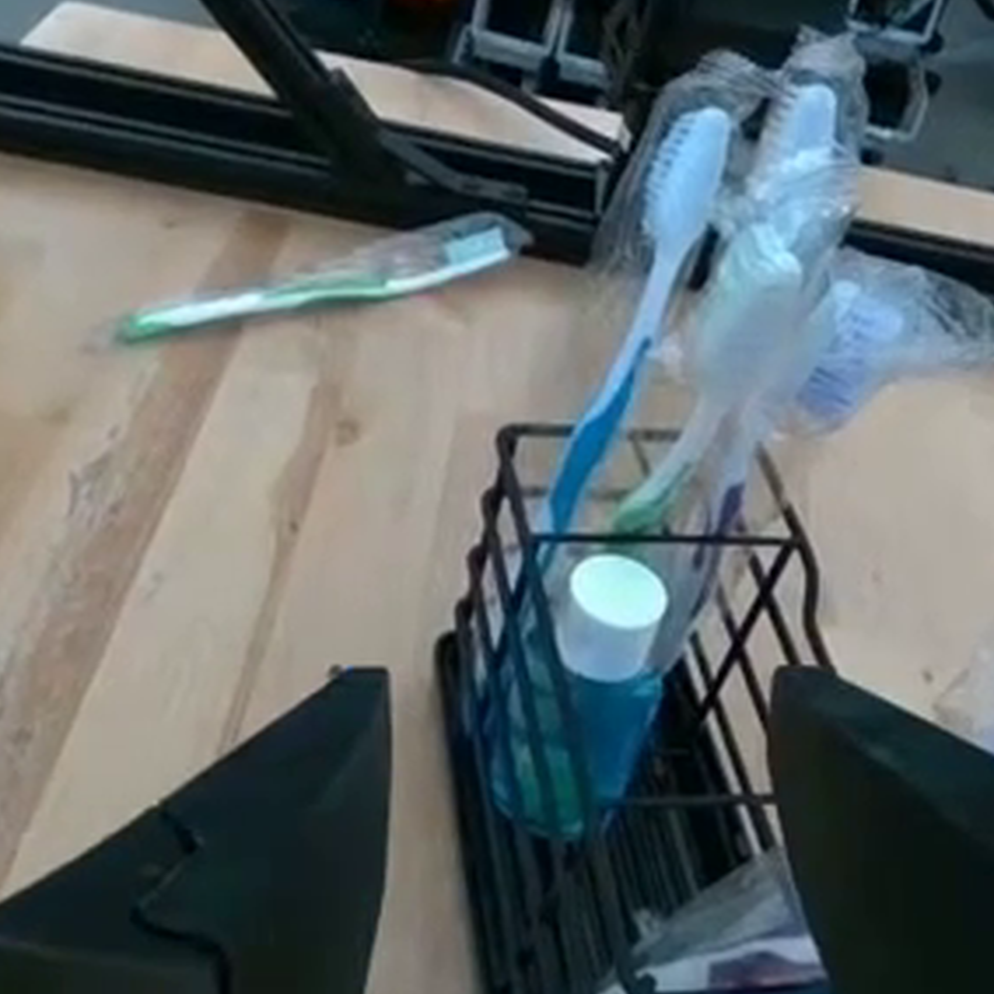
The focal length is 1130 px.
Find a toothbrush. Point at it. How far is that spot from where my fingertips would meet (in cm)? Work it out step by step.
Where the fingertips would meet: at (579, 707), depth ≈ 10.9 cm
Toothbrush: at (694, 145), depth ≈ 25.8 cm
Ahead = object depth - fingertip depth = 25.8 - 10.9 = 14.9 cm
Right of the fingertips ≈ 4.1 cm
Down from the fingertips ≈ -10.3 cm
Total distance = √(ahead² + right² + down²) = √(14.9² + 4.1² + (-10.3)²) = 18.6 cm
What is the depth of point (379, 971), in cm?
28.9
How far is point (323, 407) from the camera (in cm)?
44.5
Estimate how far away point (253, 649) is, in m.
0.355
